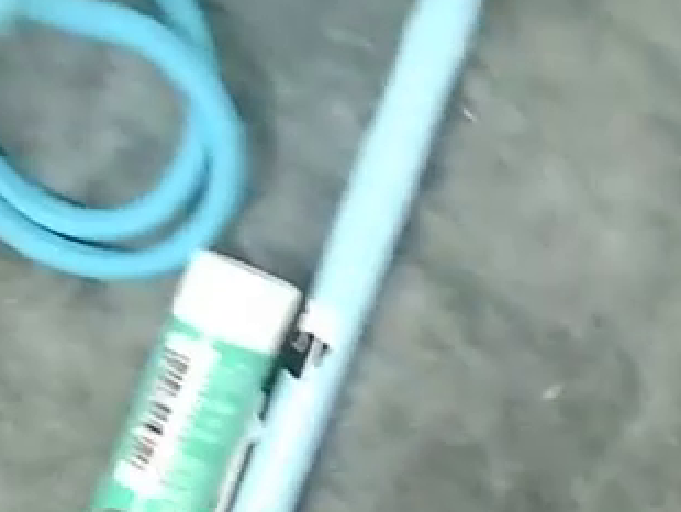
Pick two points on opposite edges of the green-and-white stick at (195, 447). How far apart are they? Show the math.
True size ≈ 2.1 cm
Opposite edges: (128, 420), (238, 464)
Size in pixels = √((238 − 128)² + (464 − 420)²) = 118 px
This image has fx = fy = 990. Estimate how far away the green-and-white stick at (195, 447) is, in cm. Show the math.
Distance from the camera = focal length × true size ÷ size in pixels = 990 × 2.1 ÷ 118 = 17.6 cm
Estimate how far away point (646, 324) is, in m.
0.186
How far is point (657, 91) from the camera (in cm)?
17.8
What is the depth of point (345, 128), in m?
0.176
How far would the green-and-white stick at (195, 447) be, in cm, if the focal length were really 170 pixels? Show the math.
Distance from the camera = focal length × true size ÷ size in pixels = 170 × 2.1 ÷ 118 = 3.0 cm
